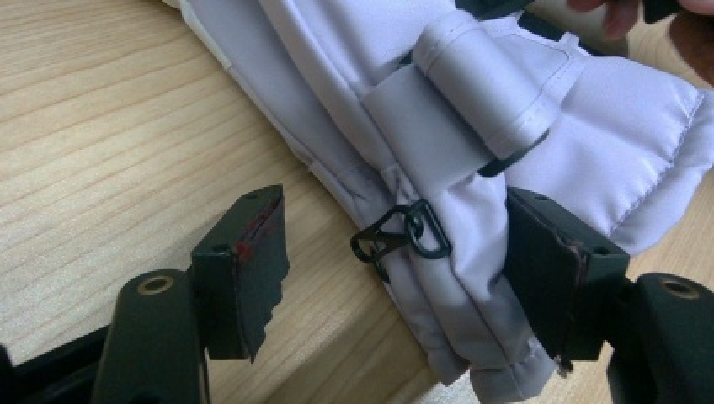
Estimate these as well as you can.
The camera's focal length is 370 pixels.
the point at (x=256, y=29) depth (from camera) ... 10cm.
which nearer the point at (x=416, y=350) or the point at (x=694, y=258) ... The point at (x=416, y=350).
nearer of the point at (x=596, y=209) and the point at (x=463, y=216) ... The point at (x=463, y=216).
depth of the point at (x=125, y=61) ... 12cm.
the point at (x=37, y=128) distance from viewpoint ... 10cm.
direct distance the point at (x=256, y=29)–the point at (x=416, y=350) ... 10cm.
